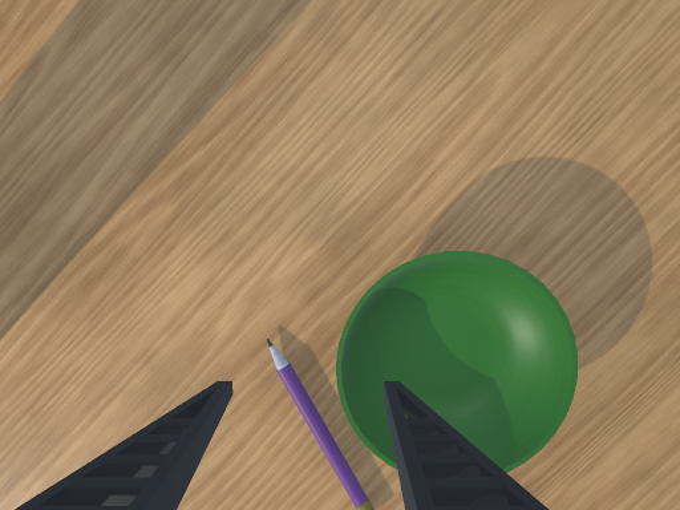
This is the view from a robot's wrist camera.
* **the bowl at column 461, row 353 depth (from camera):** 266 millimetres.
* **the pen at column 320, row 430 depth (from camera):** 267 millimetres.
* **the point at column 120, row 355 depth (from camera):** 274 millimetres.
